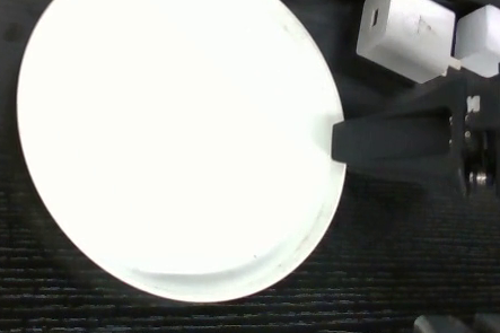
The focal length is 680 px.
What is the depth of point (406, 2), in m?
0.44
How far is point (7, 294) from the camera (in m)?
0.33
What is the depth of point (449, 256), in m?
0.46
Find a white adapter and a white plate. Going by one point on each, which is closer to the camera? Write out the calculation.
White adapter: at (405, 29), depth ~ 44.1 cm
White plate: at (180, 108), depth ~ 39.1 cm
Compare the depths: 39.1 < 44.1
Closer: white plate
